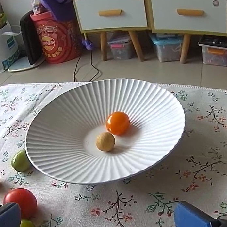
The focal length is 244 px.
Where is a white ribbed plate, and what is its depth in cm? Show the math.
Location: (67, 151)
Edges: (25, 141), (185, 120)
Apparent span = √((185 - 25)² + (141 - 120)²) = 161 px
Real span ≈ 20.4 cm
Depth = focal length · real span / apparent span = 244 · 20.4 / 161 = 30.9 cm
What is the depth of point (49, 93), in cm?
48.4
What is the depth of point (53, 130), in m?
0.342
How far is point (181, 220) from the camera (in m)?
0.120
